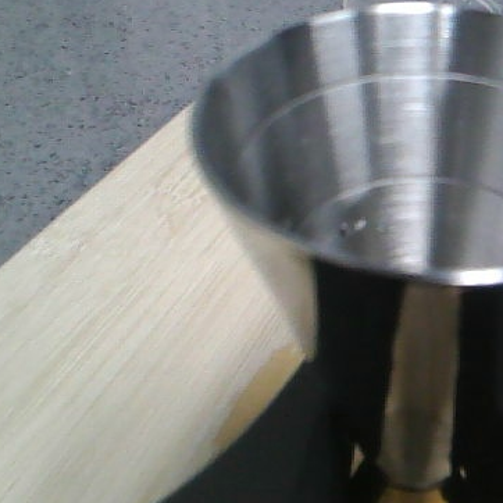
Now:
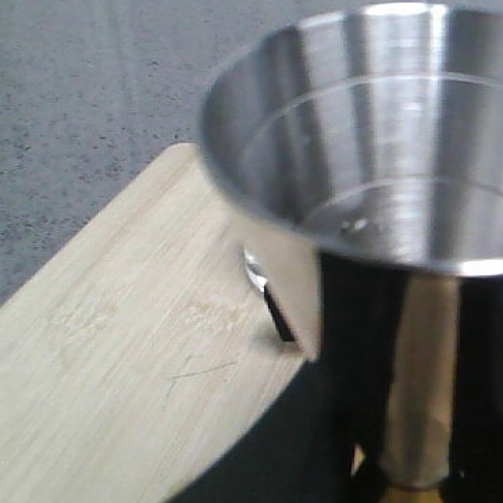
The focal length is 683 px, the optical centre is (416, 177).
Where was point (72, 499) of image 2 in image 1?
[181, 352]
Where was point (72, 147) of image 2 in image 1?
[173, 34]
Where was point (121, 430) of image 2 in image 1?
[226, 294]
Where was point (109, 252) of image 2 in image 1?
hidden
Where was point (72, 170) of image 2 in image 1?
[174, 55]
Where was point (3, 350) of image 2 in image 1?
[113, 212]
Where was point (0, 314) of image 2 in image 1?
[110, 179]
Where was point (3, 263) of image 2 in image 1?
[110, 136]
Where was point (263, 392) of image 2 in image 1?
hidden
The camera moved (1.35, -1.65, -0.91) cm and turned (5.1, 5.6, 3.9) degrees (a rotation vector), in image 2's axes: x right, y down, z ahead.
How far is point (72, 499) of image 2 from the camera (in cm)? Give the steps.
In image 1: (181, 352)
Lens distortion: small
Without the rotation = (181, 352) rotated by (-5.1, -5.6, -3.9) degrees = (111, 446)
Parallax in y = 446 - 499 = -53 px
Pixels from centre = 446 - 177 = 269 px
Depth = (focal length × move down - pixels from centre × move ahead) / parallax = (683 × (-1.65) - 269 × (-0.91)) / (-53) = (-1126.95 - (-244.79)) / (-53) = -882.16 / (-53) = 16.6 cm
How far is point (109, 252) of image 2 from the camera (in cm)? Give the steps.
In image 1: hidden, so can't triangulate
Estimated depth ≈ 25.6 cm
